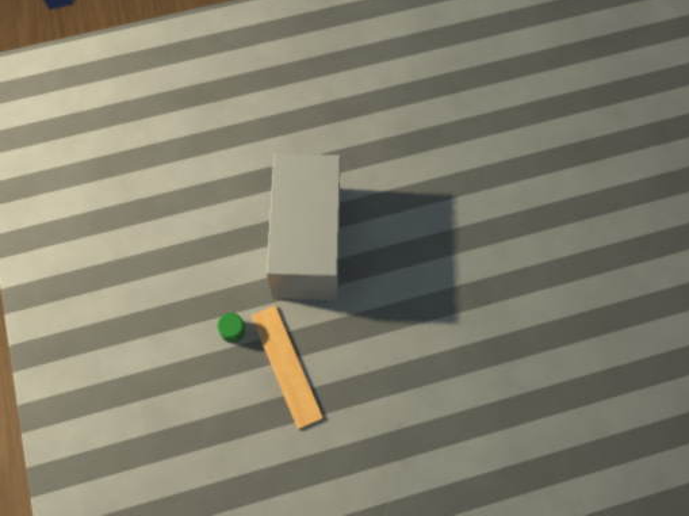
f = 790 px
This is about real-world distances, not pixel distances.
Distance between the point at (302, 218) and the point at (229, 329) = 4.6 inches
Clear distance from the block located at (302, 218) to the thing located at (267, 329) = 0.3 inches
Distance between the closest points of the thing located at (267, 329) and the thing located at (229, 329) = 0.3 inches
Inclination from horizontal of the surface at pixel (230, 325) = 0°
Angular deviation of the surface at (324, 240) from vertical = 90°
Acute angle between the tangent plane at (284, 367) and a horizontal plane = 0°
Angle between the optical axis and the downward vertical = 20°
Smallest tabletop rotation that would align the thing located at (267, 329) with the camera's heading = 25°
